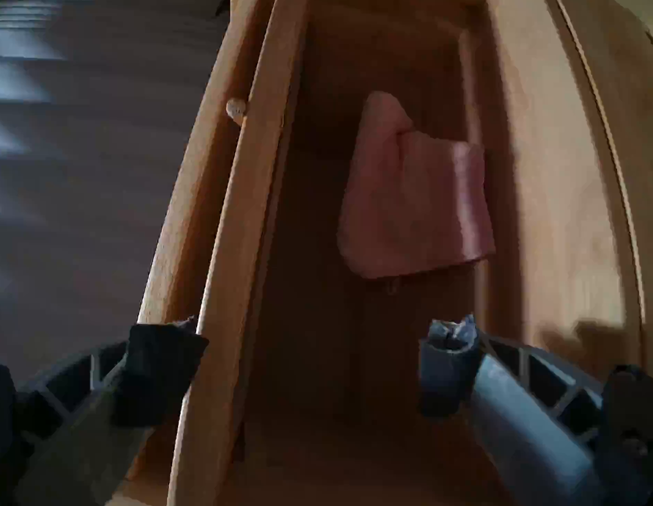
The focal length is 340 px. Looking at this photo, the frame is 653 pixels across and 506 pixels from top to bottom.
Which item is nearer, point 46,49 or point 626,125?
point 626,125

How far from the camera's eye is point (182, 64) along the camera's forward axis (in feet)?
3.831

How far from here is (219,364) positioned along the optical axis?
13.4cm

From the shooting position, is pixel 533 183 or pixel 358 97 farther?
pixel 358 97

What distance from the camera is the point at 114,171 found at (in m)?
1.021

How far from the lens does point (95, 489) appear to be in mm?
62

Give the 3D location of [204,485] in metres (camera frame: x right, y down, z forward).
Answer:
(-0.047, 0.091, 0.121)

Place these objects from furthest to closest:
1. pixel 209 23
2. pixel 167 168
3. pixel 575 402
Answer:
pixel 209 23 → pixel 167 168 → pixel 575 402

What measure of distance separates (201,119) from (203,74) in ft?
3.918

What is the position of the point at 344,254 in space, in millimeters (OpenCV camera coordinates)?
(19, 2, 339)

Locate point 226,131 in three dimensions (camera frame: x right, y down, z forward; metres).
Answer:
(-0.061, -0.075, 0.199)

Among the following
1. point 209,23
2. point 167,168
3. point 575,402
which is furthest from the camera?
point 209,23

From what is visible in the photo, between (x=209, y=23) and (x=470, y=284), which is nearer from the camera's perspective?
(x=470, y=284)

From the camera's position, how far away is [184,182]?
188mm

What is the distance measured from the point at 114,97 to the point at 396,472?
1.384m

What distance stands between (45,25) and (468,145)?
1812 millimetres

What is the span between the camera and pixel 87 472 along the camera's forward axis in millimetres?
60

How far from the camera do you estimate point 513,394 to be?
0.236 feet

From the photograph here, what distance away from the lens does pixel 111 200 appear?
99.8 cm

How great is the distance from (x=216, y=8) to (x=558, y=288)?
1.668 metres

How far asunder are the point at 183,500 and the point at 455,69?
380mm

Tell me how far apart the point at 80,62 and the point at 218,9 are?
618mm

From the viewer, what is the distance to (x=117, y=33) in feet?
3.826
